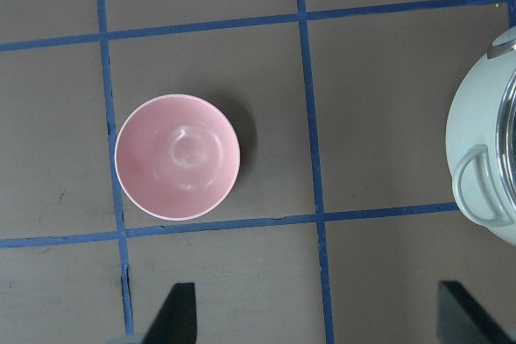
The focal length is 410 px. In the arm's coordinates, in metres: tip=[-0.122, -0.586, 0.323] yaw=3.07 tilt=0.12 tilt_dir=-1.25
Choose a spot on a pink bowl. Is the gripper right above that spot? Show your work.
Pink bowl: at (178, 147)
Where the gripper would land: (305, 195)
Offset right in the picture ≈ -0.150 m
Offset up in the picture ≈ 0.058 m
Picture right, in the arm's axes = (cos(yaw), sin(yaw)) = (cos(3.07), sin(3.07)) = (-0.997, 0.072)
Picture up, in the arm's axes = (-sin(yaw), cos(yaw)) = (-0.072, -0.997)
Move = offset right × picture right + offset up × picture up = -0.150 × (-0.997, 0.072) + 0.058 × (-0.072, -0.997) = (0.145, -0.069) m
Goal = tip + move = (-0.122, -0.586) + (0.145, -0.069) = (0.023, -0.655) m
Length of the move = √(0.145² + (-0.069)²) = 0.161 m
Lined up (within 0.02 m)? 0.161 ≥ 0.02, so no
